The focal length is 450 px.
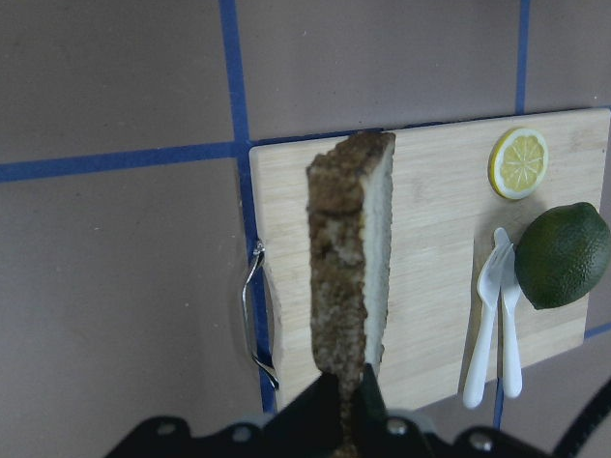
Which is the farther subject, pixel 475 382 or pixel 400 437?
pixel 475 382

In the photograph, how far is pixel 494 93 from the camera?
356 millimetres

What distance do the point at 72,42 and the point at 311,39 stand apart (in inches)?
5.52

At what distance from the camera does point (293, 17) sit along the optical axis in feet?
0.927

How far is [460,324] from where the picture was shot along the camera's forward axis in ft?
1.272

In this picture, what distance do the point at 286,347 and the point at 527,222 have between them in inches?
9.24

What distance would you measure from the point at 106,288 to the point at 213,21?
0.572 feet

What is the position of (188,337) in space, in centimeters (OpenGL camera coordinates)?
(-8.1, -7.5, -30.8)

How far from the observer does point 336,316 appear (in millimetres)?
134

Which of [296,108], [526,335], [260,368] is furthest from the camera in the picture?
[526,335]

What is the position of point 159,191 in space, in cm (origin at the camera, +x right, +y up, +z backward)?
(-9.0, 2.3, -27.8)

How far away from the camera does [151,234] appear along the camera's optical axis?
282mm

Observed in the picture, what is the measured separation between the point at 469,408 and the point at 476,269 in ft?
0.496

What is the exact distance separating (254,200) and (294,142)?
1.82 inches

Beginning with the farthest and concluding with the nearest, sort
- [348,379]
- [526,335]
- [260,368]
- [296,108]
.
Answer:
[526,335] > [260,368] > [296,108] > [348,379]

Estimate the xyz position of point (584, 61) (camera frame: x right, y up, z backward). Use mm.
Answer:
(239, 144, -383)

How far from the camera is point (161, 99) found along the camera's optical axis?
26.5 cm

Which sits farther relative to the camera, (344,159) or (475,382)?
(475,382)

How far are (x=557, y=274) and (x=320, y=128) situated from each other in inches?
8.67

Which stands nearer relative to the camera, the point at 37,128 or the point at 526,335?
the point at 37,128

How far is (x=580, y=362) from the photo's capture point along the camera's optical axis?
48.6 centimetres

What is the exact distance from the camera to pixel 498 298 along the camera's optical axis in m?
0.400

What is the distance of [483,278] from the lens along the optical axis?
1.241ft
